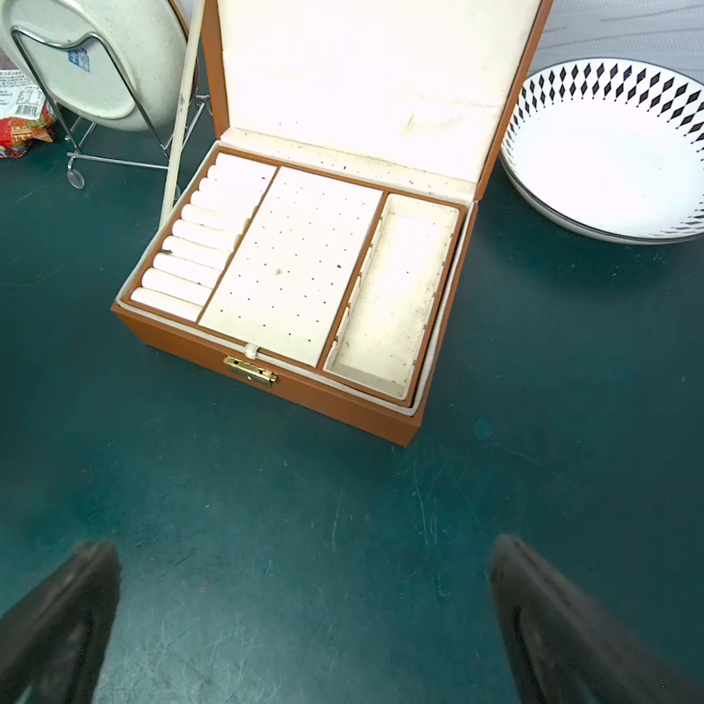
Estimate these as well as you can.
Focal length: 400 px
Q1. From fingertips to the brown jewelry box at 301,391, what's the distance? No need to be exact. Reply in plain English.
A1. Something like 19 cm.

